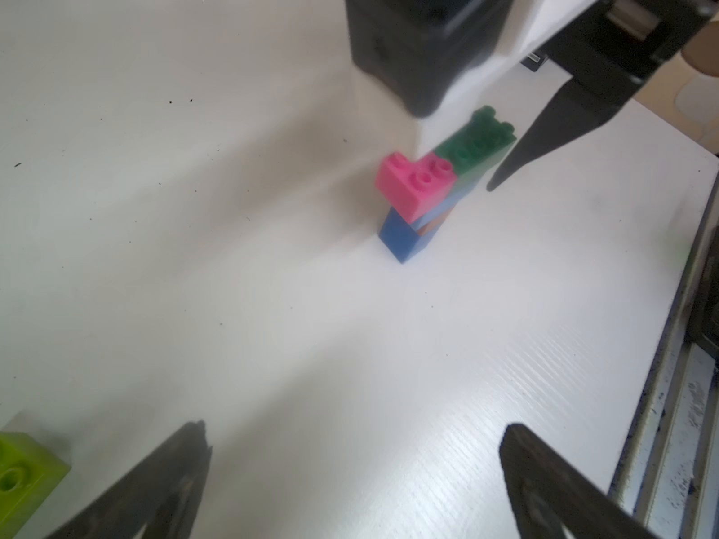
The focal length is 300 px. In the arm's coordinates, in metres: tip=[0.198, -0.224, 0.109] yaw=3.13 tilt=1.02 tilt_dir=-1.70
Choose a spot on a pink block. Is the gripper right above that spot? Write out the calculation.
Pink block: at (414, 201)
Spot straight below the gripper: (322, 448)
Gap right in the image ≈ 0.035 m
Gap up in the image ≈ 0.106 m
Image right, in the arm's axes = (cos(yaw), sin(yaw)) = (cos(3.13), sin(3.13)) = (-1.000, 0.012)
Image up, in the arm's axes = (-sin(yaw), cos(yaw)) = (-0.012, -1.000)
Move = gap right × image right + gap up × image up = 0.035 × (-1.000, 0.012) + 0.106 × (-0.012, -1.000) = (-0.036, -0.106) m
Target = tip + move = (0.198, -0.224) + (-0.036, -0.106) = (0.162, -0.330) m
Distance to move = √((-0.036)² + (-0.106)²) = 0.112 m
Lined up (within 0.02 m)? 0.112 ≥ 0.02, so no
